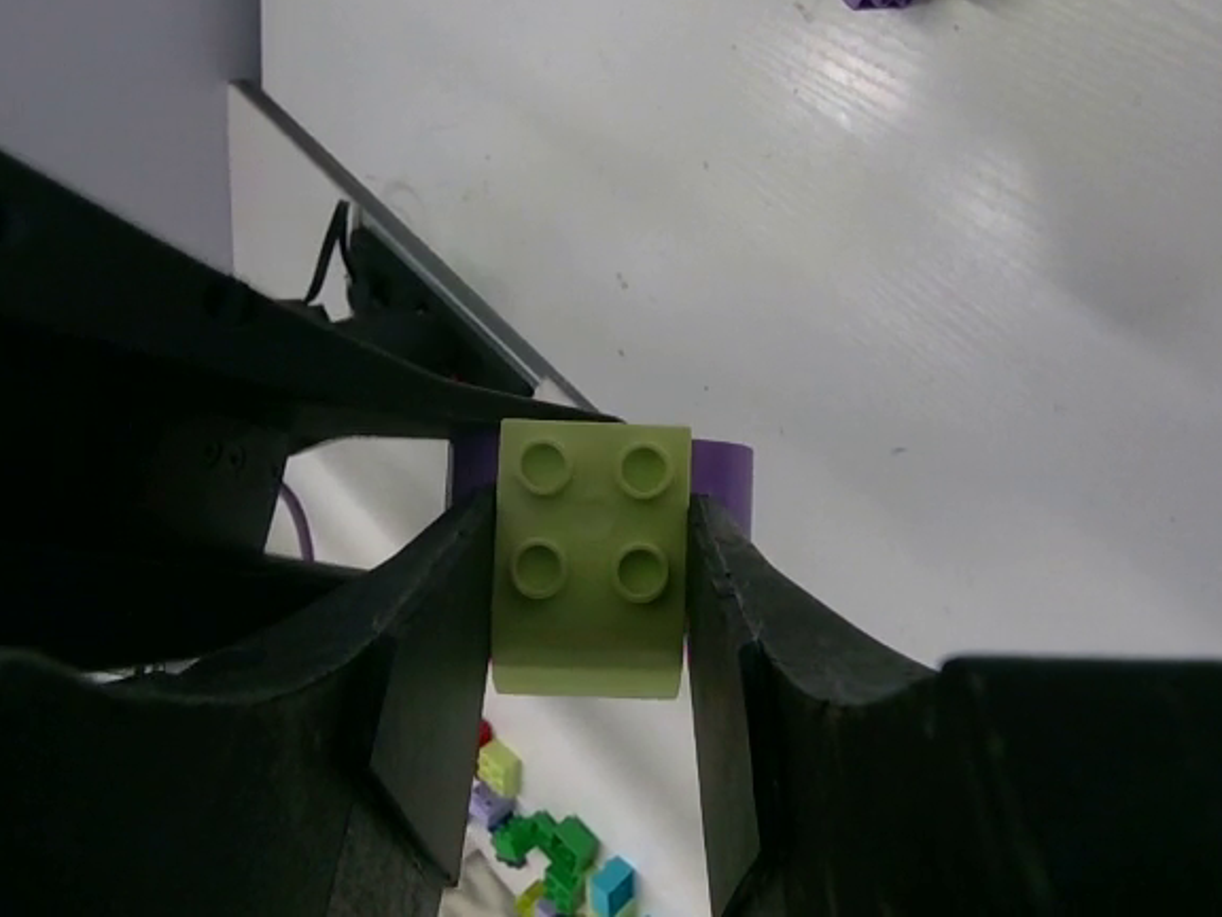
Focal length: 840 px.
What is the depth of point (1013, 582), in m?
0.328
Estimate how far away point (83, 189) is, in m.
0.657
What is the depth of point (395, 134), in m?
0.534
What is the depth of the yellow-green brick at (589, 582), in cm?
13.3
